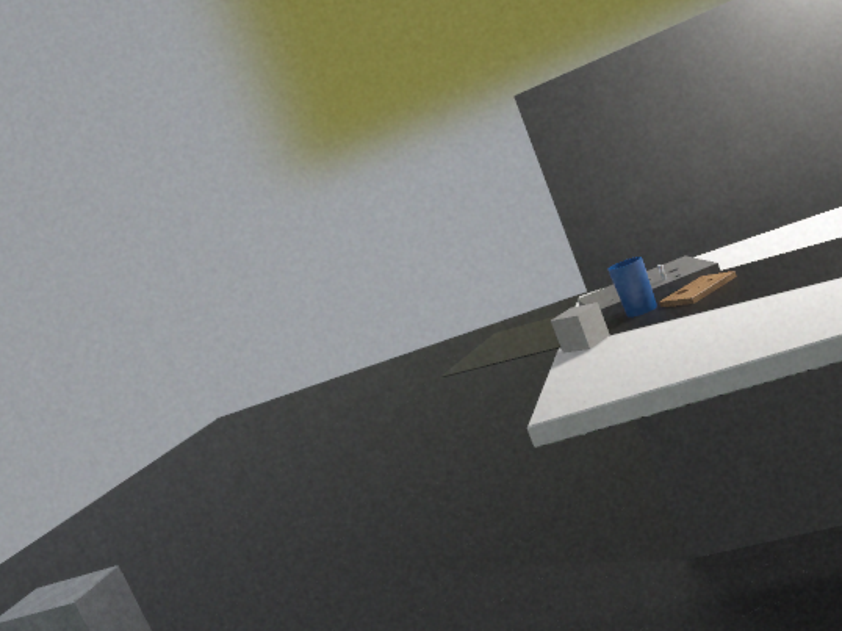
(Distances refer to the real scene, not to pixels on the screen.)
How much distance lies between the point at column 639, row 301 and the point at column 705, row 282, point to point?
4.2in.
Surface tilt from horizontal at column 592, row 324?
90°.
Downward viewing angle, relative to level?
7°.
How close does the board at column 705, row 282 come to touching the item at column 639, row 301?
0.4in.
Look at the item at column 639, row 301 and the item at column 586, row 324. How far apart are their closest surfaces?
2.8in.
